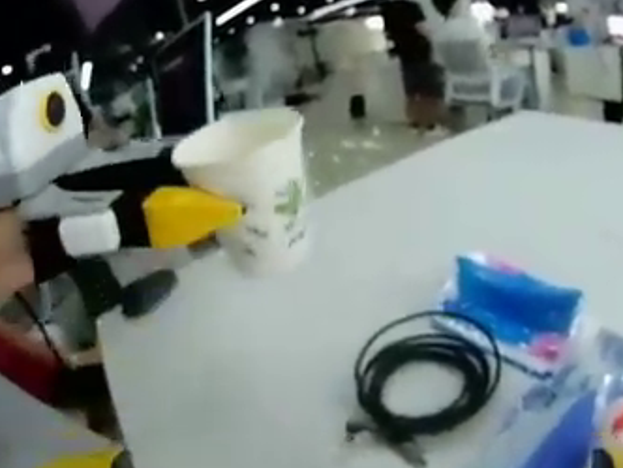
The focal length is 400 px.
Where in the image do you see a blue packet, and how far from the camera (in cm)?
[511, 299], 30.8 cm

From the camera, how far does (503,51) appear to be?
115.19 inches

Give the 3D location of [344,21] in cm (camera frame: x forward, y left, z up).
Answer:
(482.7, -36.0, 287.9)

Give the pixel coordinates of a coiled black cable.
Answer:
[426, 374]

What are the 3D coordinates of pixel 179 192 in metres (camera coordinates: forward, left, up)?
(0.193, 0.067, 0.022)

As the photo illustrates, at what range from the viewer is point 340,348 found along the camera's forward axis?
35.5 centimetres

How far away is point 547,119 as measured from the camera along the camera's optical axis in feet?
3.014

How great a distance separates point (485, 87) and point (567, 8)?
9.201 feet

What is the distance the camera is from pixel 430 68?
3.028 m

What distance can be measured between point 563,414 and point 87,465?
0.919 feet

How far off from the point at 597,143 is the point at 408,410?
75.9 cm

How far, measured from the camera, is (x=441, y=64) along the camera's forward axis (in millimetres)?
2720

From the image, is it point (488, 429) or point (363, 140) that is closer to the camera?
point (488, 429)

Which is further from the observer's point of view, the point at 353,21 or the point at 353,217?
the point at 353,21

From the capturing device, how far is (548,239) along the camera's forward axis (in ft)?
1.377

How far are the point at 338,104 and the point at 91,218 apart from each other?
200.62 inches

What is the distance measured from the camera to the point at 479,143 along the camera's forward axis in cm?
80.5

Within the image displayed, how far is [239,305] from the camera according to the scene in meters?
0.467

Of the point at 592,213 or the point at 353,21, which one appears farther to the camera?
the point at 353,21
